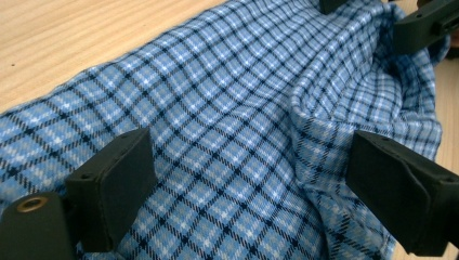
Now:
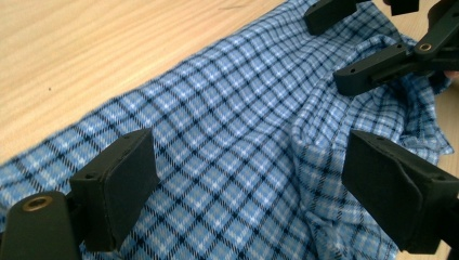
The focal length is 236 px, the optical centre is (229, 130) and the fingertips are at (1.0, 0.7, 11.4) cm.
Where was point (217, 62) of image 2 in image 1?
[201, 32]
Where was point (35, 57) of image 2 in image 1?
out of view
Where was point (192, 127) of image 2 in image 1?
[174, 104]
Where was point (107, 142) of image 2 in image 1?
[87, 122]
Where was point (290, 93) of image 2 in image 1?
[283, 64]
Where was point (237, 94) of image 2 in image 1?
[223, 67]
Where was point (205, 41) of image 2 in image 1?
[188, 16]
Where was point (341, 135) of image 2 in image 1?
[340, 108]
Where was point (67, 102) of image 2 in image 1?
[34, 78]
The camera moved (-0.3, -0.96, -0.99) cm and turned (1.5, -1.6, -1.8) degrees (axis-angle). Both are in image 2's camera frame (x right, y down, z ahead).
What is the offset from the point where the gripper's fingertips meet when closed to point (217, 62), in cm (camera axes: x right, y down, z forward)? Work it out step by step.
In image 1: (201, 32)
Lens distortion: small
Corrected for the turn = (201, 32) rotated by (-1.5, 1.6, 1.8) degrees = (211, 39)
Disparity in y = 39 - 62 = -23 px
Pixels from centre = 39 - 130 = -91 px
Depth = (focal length · move down - pixels from centre · move ahead) / disparity = (236 · (-0.96) - (-91) · (-0.99)) / (-23) = (-226.56 - 90.09) / (-23) = -316.65 / (-23) = 13.8 cm
Right of the camera = (x - centre x) · depth / focal length = (217 - 229) · 13.8 / 236 = -0.7 cm
Down from the camera = (y - centre y) · depth / focal length = (62 - 130) · 13.8 / 236 = -4.0 cm
From the fingertips = (right, down, depth) - fingertips = (-0.7, -4.0, 13.8) - (1.0, 0.7, 11.4) = (-1.7, -4.7, 2.4) cm
Is that point where the fingertips would close? no
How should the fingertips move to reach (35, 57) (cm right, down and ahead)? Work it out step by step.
In image 1: out of view, so can't triangulate
Estimated depth ≈ 14.1 cm
Right of the camera ≈ -11.8 cm
Down from the camera ≈ -4.4 cm
From the fingertips = (right, down, depth) - fingertips = (-11.8, -4.4, 14.1) - (1.0, 0.7, 11.4) = (-12.8, -5.1, 2.7) cm
Is that point where the fingertips would close? no
